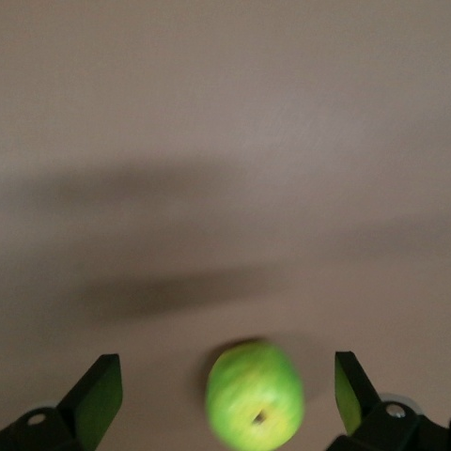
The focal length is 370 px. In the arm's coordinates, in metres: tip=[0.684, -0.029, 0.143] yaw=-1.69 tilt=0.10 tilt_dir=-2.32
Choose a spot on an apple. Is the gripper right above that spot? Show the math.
Apple: at (256, 395)
Spot straight below the gripper: (223, 270)
Offset right in the image: about 0.020 m
Offset up in the image: about -0.078 m
Image right, in the arm's axes = (cos(yaw), sin(yaw)) = (cos(-1.69), sin(-1.69)) = (-0.119, -0.993)
Image up, in the arm's axes = (-sin(yaw), cos(yaw)) = (0.993, -0.119)
Move = offset right * image right + offset up * image up = 0.020 * (-0.119, -0.993) + (-0.078) * (0.993, -0.119) = (-0.080, -0.011) m
Target = tip + move = (0.684, -0.029) + (-0.080, -0.011) = (0.604, -0.040) m
Length of the move = sqrt((-0.080)^2 + (-0.011)^2) = 0.081 m
Lined up (within 0.02 m)? 0.081 >= 0.02, so no
